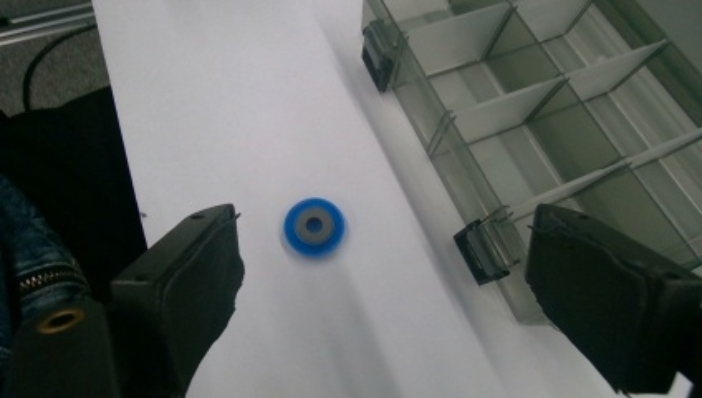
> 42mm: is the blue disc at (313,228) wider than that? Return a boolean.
False
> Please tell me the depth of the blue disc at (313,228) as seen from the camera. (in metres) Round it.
0.17
